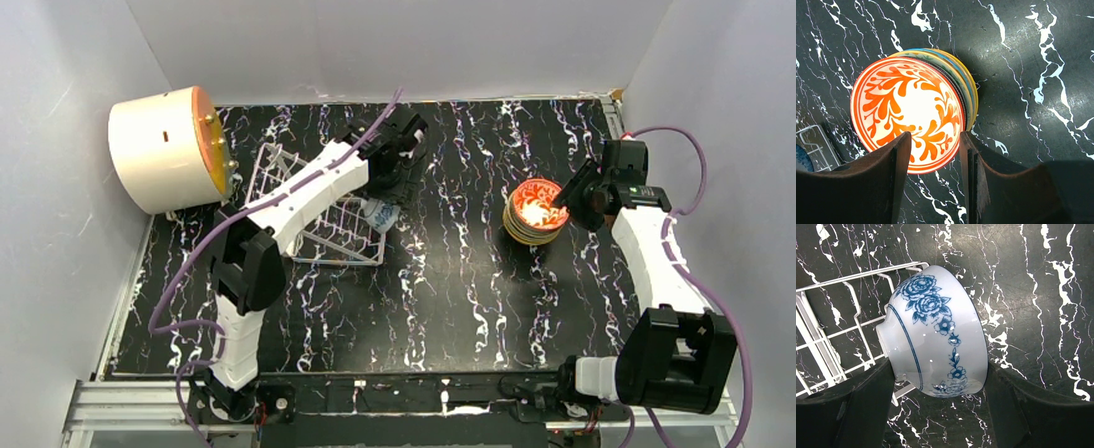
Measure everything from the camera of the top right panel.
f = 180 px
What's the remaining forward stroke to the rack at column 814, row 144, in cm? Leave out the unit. 12.9
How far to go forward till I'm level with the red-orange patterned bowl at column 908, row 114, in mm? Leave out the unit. 55
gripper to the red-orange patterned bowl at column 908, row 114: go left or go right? left
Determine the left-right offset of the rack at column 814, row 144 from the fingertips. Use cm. left by 28.4
